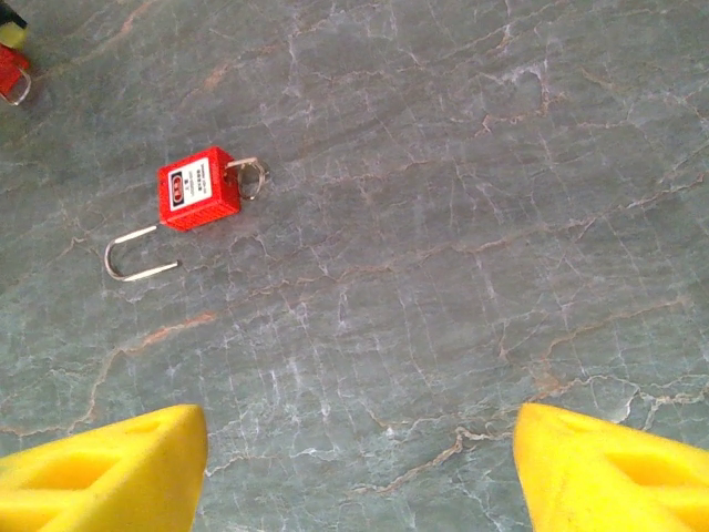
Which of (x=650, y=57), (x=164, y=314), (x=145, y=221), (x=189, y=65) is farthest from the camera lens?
(x=189, y=65)

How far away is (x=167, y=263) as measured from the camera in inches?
10.90

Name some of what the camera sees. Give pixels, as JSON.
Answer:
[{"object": "small metal key ring", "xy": [250, 175]}]

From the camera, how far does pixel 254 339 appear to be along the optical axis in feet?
0.808

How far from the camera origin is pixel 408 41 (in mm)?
261

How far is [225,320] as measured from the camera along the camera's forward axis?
0.255 m

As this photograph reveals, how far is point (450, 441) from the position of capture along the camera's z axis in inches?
8.00

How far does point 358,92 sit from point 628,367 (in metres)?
0.205

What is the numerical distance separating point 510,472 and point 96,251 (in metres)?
0.290

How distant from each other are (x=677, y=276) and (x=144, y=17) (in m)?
0.401

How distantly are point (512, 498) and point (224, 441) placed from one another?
0.150 m

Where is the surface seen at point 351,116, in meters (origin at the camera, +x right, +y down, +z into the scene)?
(-0.004, -0.088, 0.261)

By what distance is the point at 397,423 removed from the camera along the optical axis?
0.212 metres

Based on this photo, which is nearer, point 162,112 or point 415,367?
point 415,367

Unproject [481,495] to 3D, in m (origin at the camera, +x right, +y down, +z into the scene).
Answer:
(0.055, 0.105, 0.194)

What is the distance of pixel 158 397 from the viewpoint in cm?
25.6

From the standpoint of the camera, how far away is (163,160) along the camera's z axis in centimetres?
29.9

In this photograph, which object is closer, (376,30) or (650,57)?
(650,57)
